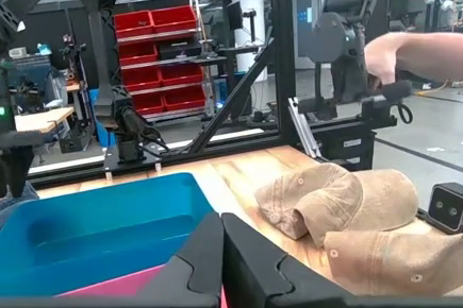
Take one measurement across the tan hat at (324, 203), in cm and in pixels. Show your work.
True size ≈ 18.0 cm
Edges: (266, 218), (411, 183)
Size in pixels = √((411 − 266)² + (218 − 183)²) = 149 px
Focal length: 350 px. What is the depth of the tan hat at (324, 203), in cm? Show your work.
Depth = focal length × true size / size in pixels = 350 × 18.0 / 149 = 42.3 cm
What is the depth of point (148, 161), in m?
0.745
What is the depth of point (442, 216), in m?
0.397
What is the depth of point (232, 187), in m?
0.605
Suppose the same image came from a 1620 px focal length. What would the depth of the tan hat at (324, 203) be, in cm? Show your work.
Depth = focal length × true size / size in pixels = 1620 × 18.0 / 149 = 195.7 cm
